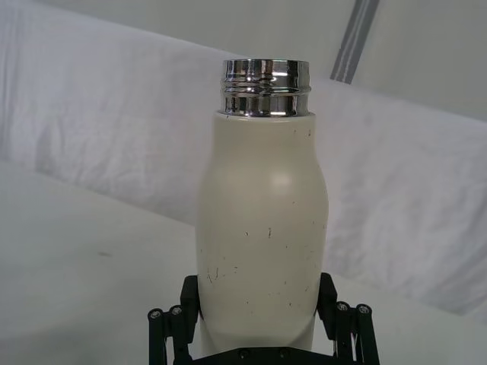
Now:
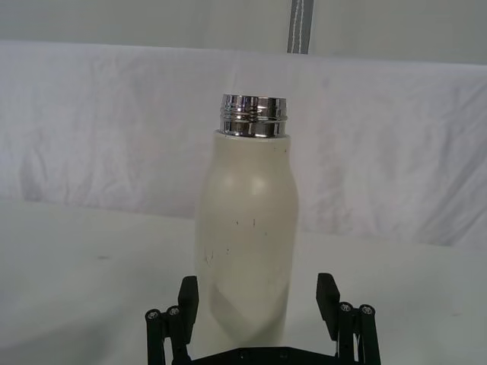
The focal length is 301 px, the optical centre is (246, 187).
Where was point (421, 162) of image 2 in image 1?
[449, 222]
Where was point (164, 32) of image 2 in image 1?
[212, 31]
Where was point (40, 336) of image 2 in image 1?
[24, 335]
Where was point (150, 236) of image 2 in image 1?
[156, 239]
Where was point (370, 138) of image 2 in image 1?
[401, 186]
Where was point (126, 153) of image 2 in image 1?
[148, 146]
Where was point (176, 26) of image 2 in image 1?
[224, 28]
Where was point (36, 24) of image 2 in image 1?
out of view
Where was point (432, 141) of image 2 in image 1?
[466, 204]
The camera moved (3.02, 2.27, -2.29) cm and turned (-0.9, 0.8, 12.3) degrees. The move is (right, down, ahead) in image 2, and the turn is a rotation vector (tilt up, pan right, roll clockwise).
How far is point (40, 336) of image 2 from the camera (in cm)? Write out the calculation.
Match in image 1: (24, 335)
Lens distortion: small
Without the rotation = (24, 335) rotated by (0.9, -0.8, -12.3) degrees = (56, 375)
Parallax in y = 375 - 336 = 39 px
Pixels from centre = 375 - 187 = 188 px
Depth = (focal length · move down - pixels from centre · move ahead) / parallax = (301 · 2.27 - 188 · (-2.29)) / 39 = (683.27 - (-430.52)) / 39 = 1113.79 / 39 = 28.6 cm
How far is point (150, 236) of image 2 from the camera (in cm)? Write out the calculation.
Match in image 1: (156, 239)
Lens distortion: small
Without the rotation = (156, 239) rotated by (0.9, -0.8, -12.3) degrees = (164, 253)
Parallax in y = 253 - 236 = 17 px
Pixels from centre = 253 - 187 = 66 px
Depth = (focal length · move down - pixels from centre · move ahead) / parallax = (301 · 2.27 - 66 · (-2.29)) / 17 = (683.27 - (-151.14)) / 17 = 834.41 / 17 = 49.1 cm
